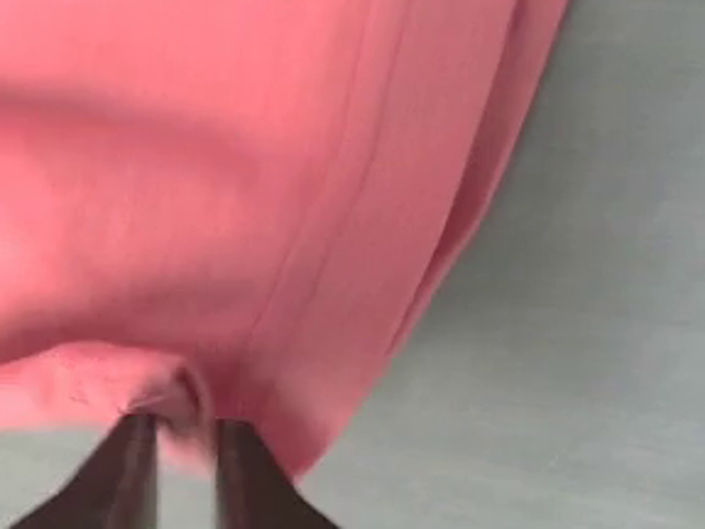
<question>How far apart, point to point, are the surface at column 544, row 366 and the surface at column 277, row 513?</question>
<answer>About 7.9 centimeters.</answer>
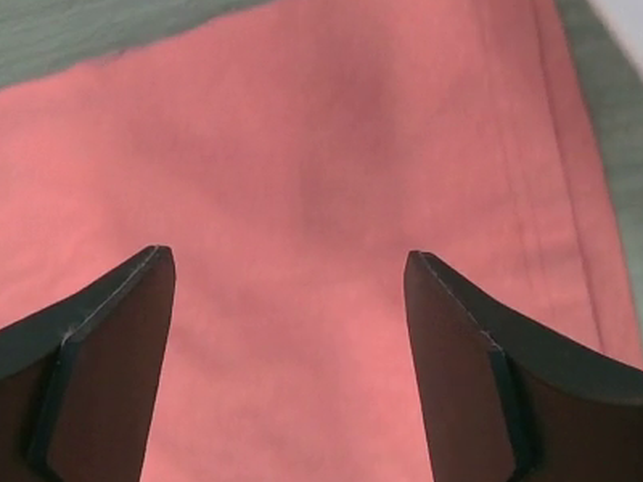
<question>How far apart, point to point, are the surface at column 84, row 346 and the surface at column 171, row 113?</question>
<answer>About 20.4 centimeters.</answer>
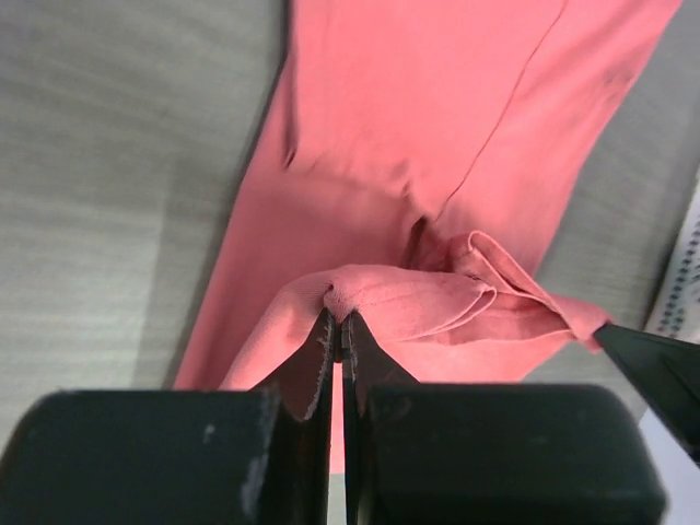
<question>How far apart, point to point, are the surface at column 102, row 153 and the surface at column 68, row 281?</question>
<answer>About 5.5 centimeters.</answer>
